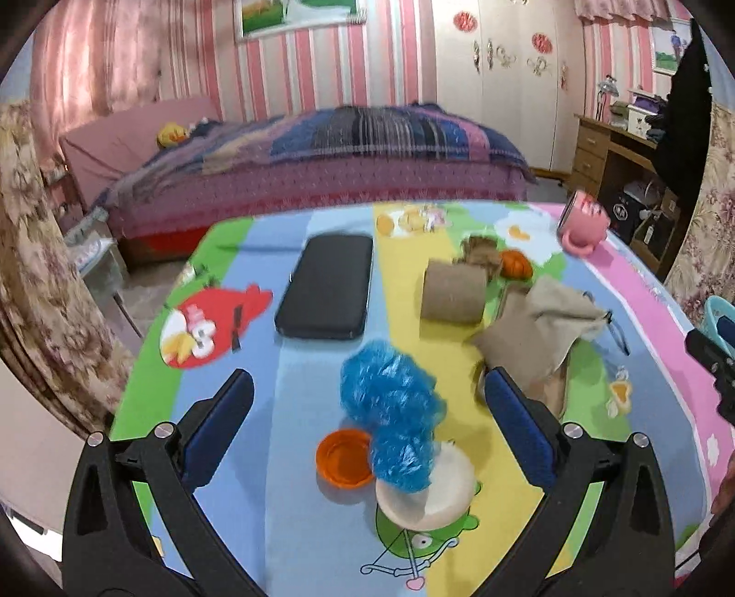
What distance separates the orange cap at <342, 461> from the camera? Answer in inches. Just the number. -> 6.2
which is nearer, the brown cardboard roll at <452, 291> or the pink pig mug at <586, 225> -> brown cardboard roll
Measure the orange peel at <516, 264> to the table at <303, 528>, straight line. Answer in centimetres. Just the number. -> 30.6
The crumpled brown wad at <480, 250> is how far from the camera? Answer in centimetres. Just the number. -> 28.1
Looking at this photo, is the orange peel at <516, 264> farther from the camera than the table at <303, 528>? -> Yes.
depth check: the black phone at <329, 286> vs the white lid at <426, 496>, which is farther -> black phone
